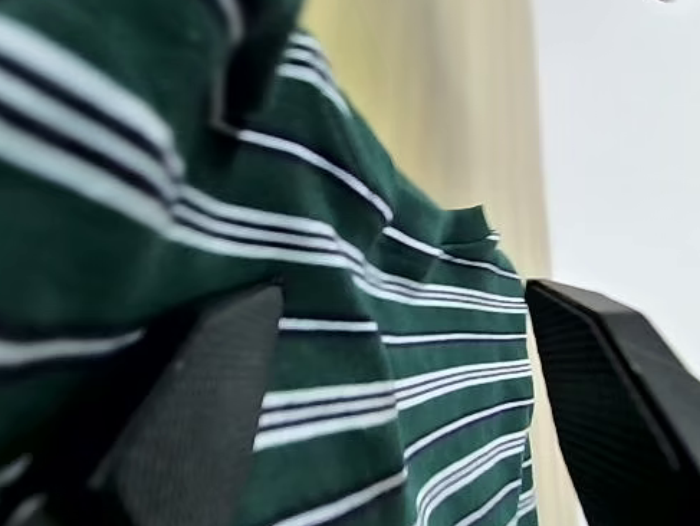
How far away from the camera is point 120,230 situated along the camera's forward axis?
74 mm

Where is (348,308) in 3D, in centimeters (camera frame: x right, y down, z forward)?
(0.0, 1.3, 12.8)

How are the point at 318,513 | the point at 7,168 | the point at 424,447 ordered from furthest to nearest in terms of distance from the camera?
the point at 424,447 > the point at 318,513 > the point at 7,168

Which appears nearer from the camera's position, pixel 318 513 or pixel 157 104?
pixel 157 104

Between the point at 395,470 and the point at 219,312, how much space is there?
0.096m

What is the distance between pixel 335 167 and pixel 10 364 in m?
0.087

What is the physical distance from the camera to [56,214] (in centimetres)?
6.8

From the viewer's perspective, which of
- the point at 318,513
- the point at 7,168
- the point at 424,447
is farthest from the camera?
the point at 424,447

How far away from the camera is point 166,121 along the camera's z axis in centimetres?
8.2

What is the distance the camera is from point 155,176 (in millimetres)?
80

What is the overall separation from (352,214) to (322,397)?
0.183ft

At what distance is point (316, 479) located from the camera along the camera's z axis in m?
0.118

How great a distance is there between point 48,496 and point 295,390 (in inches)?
2.77

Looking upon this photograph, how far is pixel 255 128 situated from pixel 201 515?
0.080 m

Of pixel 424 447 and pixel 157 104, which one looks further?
pixel 424 447

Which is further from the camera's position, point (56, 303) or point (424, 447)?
point (424, 447)

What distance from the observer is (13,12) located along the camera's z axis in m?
0.069

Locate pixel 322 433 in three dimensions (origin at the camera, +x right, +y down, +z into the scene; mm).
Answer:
(-7, 47, 122)

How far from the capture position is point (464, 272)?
23.3 centimetres

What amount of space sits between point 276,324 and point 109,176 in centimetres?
4.1

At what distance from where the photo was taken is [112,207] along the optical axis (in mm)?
73

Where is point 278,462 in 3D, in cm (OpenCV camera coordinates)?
(-1.8, 5.0, 11.1)

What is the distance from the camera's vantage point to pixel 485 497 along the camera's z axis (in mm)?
245
